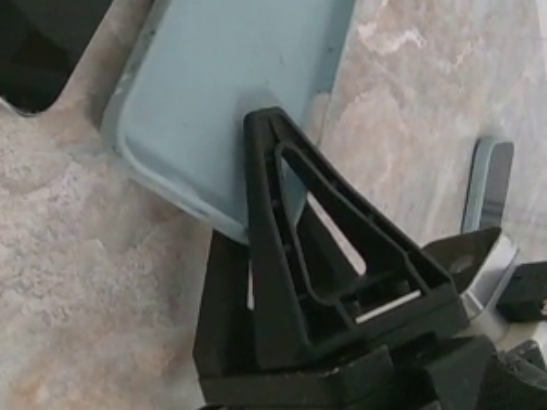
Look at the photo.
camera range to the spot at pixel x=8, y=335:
0.194 m
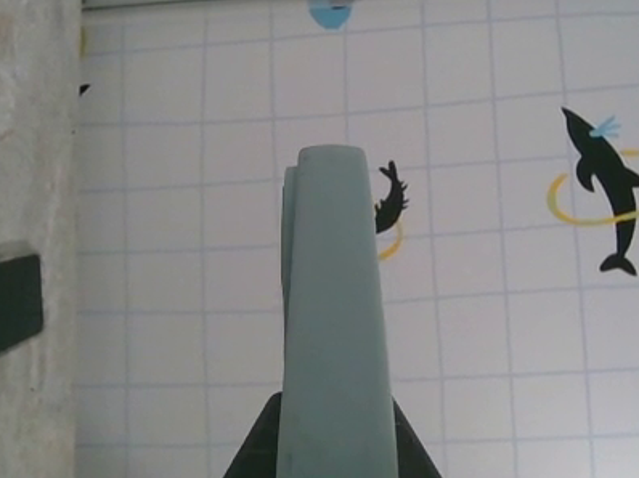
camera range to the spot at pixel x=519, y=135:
0.680 m
